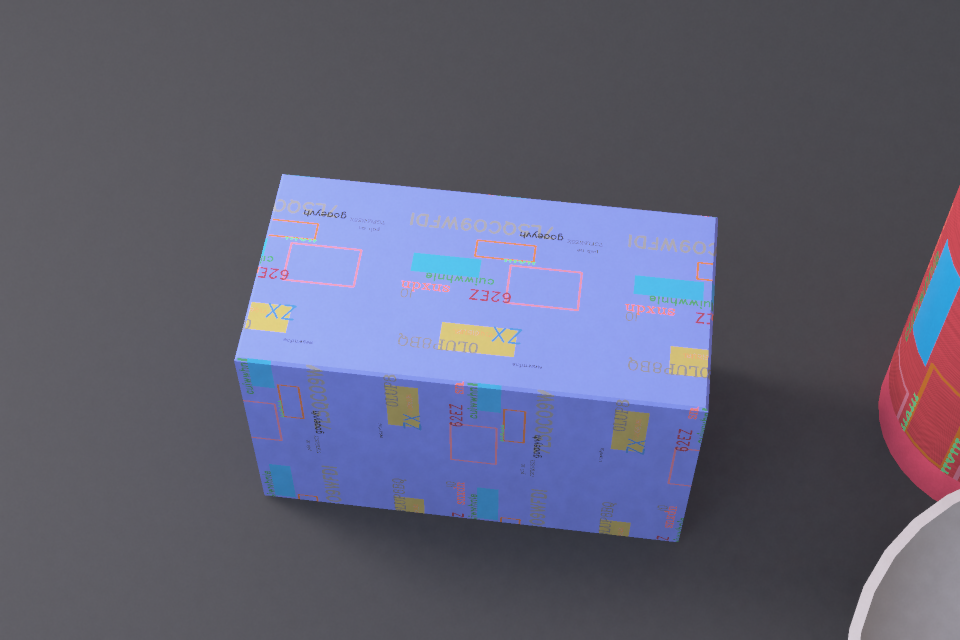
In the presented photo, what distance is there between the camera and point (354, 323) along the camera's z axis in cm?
41.1

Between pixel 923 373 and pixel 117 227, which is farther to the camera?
pixel 117 227

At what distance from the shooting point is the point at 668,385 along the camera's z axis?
1.312 ft

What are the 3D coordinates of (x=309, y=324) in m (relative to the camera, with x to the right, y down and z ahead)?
(-0.044, 0.001, 0.410)

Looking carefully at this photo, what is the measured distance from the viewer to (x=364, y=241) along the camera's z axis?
0.426 meters

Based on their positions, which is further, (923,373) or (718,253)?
(718,253)

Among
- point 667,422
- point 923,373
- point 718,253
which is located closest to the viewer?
point 667,422

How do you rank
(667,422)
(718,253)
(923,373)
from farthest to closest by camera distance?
(718,253) → (923,373) → (667,422)

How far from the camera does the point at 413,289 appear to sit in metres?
0.417

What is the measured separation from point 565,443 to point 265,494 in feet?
0.322

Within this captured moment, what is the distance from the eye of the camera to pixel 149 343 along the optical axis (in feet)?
1.623

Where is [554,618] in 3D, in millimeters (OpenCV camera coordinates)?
(21, 83, 442)

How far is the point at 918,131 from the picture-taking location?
54.6 cm

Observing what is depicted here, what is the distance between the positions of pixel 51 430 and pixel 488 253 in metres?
0.150

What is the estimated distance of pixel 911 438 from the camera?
0.457m

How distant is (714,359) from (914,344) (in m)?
0.070

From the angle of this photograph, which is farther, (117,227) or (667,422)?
(117,227)

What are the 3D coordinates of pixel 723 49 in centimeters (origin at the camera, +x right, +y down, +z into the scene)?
(8.7, -9.7, 56.8)

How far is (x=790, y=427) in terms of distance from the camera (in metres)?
0.478

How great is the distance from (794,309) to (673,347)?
0.109 meters

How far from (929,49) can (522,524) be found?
242mm

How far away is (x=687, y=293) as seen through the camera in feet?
1.366

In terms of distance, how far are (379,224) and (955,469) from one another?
0.176m
